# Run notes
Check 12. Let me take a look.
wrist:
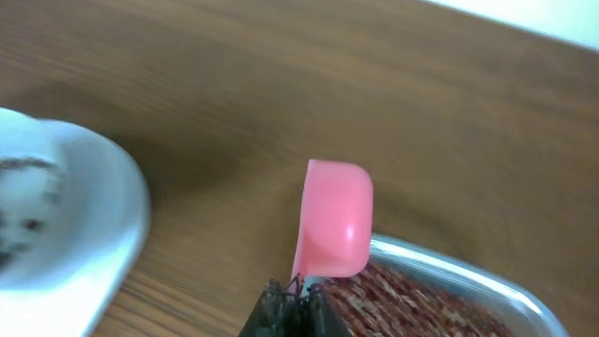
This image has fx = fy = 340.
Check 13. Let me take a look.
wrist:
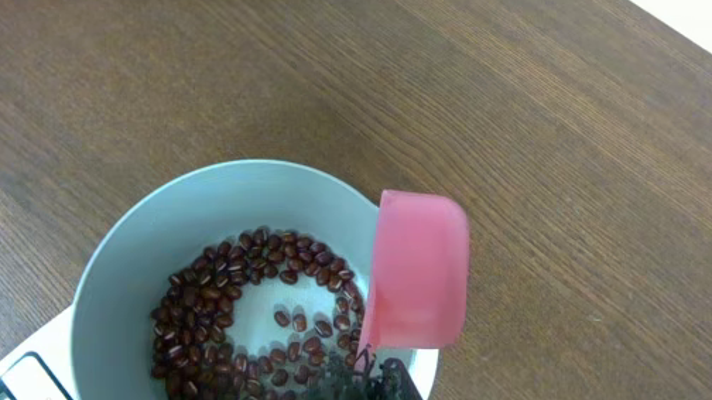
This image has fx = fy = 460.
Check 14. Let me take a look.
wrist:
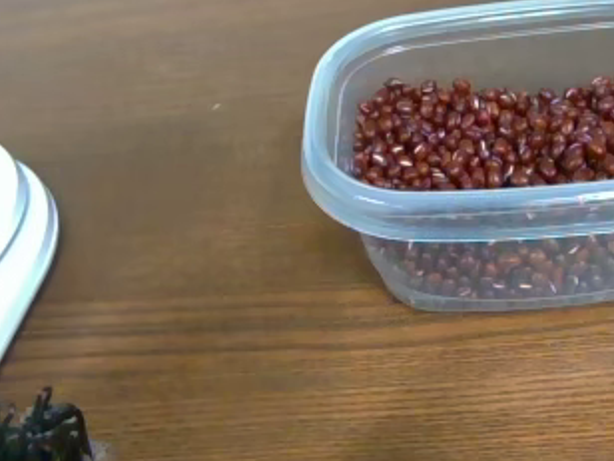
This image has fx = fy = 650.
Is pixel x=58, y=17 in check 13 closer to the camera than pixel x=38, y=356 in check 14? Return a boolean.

false

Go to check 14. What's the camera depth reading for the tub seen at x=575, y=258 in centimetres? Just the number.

19.8

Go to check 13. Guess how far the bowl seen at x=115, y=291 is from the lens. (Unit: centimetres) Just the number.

17.3

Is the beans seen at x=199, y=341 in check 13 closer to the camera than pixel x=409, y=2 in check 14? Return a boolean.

true

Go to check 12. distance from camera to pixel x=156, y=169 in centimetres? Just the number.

29.7

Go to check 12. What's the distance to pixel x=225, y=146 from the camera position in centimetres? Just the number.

31.0

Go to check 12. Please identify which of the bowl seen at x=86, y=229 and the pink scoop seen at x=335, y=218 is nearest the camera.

pink scoop

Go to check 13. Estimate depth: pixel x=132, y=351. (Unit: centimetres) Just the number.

17.5

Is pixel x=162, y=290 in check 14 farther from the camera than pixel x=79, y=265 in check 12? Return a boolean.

true

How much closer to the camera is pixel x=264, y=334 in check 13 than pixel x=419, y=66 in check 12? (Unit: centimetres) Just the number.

15.9

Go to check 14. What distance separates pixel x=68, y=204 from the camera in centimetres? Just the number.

34.3

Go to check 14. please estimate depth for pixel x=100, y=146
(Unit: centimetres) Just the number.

37.4

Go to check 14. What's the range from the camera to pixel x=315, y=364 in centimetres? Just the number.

24.3

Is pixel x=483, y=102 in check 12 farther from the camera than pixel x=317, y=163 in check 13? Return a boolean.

true

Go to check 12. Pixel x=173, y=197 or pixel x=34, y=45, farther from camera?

pixel x=34, y=45

